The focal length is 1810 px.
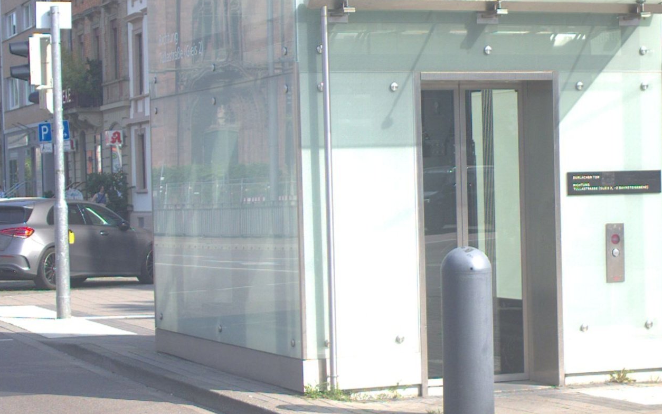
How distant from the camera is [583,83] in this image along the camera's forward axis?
493 inches

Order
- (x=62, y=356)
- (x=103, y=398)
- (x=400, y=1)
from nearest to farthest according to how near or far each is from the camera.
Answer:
(x=400, y=1) → (x=103, y=398) → (x=62, y=356)

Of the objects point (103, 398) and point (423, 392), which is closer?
point (423, 392)

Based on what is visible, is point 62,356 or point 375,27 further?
point 62,356

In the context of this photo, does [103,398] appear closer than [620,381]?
No

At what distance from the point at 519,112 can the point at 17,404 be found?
4.25 m

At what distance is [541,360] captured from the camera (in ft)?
42.2

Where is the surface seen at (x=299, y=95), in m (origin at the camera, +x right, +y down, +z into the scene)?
(-0.21, -0.73, 12.05)

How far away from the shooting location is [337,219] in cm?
1186

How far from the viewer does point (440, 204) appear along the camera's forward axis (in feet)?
40.1

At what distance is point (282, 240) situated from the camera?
12289mm

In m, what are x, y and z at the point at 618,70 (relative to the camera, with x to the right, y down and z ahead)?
(2.00, -0.94, 12.62)

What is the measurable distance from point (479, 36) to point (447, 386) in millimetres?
2351

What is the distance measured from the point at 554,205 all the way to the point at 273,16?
7.79 ft

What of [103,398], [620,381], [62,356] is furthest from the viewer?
[62,356]

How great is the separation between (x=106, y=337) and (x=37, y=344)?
84 centimetres

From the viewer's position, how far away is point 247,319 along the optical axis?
518 inches

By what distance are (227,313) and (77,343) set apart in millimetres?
5110

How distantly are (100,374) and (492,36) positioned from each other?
5.04 meters

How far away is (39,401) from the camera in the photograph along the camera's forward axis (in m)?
13.6

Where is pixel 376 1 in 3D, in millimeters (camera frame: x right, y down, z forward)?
(287, -1297, 11546)

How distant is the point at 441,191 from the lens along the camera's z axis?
1214 centimetres

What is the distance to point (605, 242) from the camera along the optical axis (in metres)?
12.6
